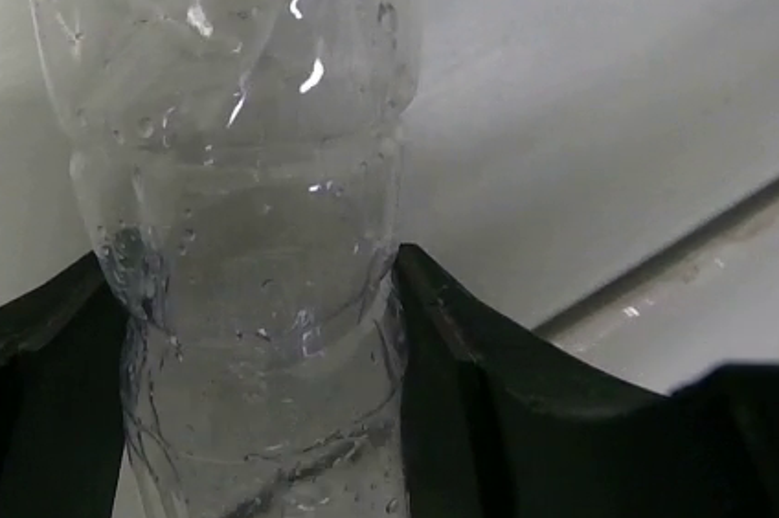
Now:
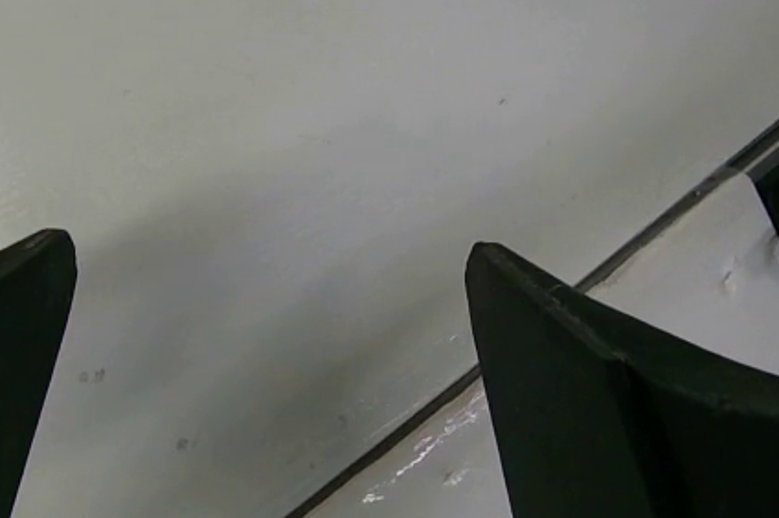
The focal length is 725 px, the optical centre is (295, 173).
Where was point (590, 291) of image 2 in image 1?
[711, 244]
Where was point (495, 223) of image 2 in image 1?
[597, 137]
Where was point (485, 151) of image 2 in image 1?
[610, 19]
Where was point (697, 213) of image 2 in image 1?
out of view
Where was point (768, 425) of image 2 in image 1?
on the gripper
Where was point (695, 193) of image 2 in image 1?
out of view
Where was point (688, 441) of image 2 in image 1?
on the gripper
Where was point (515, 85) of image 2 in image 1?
out of view
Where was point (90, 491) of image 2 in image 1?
out of view
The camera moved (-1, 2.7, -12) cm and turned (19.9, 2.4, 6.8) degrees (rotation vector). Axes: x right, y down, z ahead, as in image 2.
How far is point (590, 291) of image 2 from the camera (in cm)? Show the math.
Match in image 1: (711, 244)
Lens distortion: small
With the camera's turn undone = (711, 244) rotated by (-19.9, -2.4, -6.8) degrees = (727, 459)
Shift in y = 459 − 291 = 168 px
Pixels from centre = 459 − 173 = 286 px
Depth = (focal length × move down − pixels from centre × move ahead) ÷ shift = (725 × 2.7 − 286 × (-12)) ÷ 168 = (1957.5 − (-3432)) ÷ 168 = 5389.5 ÷ 168 = 32.1 cm
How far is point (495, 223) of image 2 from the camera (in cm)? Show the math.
Match in image 1: (597, 137)
Lens distortion: small
With the camera's turn undone = (597, 137) rotated by (-19.9, -2.4, -6.8) degrees = (580, 358)
Shift in y = 358 − 223 = 135 px
Pixels from centre = 358 − 173 = 185 px
Depth = (focal length × move down − pixels from centre × move ahead) ÷ shift = (725 × 2.7 − 185 × (-12)) ÷ 135 = (1957.5 − (-2220)) ÷ 135 = 4177.5 ÷ 135 = 30.9 cm
